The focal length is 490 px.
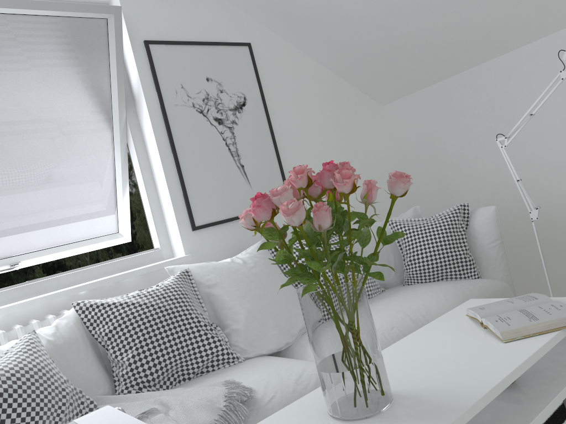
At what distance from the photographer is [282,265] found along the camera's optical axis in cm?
249

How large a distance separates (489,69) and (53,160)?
8.74 ft

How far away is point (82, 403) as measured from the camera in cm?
162

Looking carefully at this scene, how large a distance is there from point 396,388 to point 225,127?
202 cm

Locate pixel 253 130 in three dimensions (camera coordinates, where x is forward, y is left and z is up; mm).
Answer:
(3025, 179, 503)

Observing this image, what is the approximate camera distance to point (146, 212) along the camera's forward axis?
2740 millimetres

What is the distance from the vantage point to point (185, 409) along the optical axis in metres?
1.50

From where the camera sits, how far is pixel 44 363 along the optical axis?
158cm

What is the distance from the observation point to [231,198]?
2.85m

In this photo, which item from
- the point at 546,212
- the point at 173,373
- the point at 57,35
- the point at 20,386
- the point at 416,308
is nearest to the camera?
the point at 20,386

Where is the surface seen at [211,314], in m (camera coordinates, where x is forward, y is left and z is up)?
(2.19, 0.32, -0.46)

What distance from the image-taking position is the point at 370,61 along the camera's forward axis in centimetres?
335

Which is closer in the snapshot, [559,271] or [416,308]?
[416,308]

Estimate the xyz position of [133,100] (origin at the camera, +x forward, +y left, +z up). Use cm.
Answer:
(273, 83, 62)

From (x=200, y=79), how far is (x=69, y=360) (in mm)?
1716

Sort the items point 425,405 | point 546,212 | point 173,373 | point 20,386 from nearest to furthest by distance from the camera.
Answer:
point 425,405 < point 20,386 < point 173,373 < point 546,212

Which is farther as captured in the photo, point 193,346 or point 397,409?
point 193,346

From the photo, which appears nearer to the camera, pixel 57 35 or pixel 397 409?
pixel 397 409

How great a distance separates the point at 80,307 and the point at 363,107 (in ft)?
8.29

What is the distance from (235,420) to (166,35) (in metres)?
2.14

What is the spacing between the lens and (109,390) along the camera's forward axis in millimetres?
1838

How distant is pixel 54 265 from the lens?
628 centimetres

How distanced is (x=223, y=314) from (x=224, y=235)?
71 centimetres
